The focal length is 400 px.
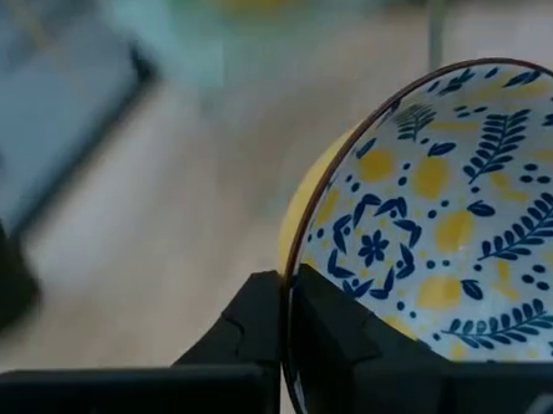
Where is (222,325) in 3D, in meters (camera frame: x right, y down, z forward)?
(-0.010, 0.021, 0.071)

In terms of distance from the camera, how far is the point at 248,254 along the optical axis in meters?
0.34

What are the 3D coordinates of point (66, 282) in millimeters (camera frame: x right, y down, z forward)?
(-199, 72, 365)

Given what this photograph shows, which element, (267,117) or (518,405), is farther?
(267,117)

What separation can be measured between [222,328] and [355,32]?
0.56 meters

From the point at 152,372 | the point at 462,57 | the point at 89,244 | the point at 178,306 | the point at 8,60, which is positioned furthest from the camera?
the point at 8,60

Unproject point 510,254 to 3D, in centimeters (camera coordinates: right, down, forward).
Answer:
(8.7, 1.8, 15.9)

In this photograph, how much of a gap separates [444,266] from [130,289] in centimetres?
26.8

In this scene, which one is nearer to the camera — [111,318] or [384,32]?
[111,318]

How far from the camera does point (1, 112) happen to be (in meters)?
2.41

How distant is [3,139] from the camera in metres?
2.14

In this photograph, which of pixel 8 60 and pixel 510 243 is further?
pixel 8 60

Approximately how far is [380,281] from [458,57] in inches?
15.50

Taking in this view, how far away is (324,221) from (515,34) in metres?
0.45

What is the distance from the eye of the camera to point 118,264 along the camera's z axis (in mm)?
366

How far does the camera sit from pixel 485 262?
16.0 centimetres

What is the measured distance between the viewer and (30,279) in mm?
354

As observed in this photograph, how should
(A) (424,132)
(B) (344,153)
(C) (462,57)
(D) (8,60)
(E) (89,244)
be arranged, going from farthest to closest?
1. (D) (8,60)
2. (C) (462,57)
3. (E) (89,244)
4. (A) (424,132)
5. (B) (344,153)

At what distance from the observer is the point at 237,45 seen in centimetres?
29.7

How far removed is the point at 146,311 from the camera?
0.32m

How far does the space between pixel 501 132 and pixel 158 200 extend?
0.34 meters

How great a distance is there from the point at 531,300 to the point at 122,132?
0.50m

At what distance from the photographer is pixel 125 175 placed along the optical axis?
0.46 meters
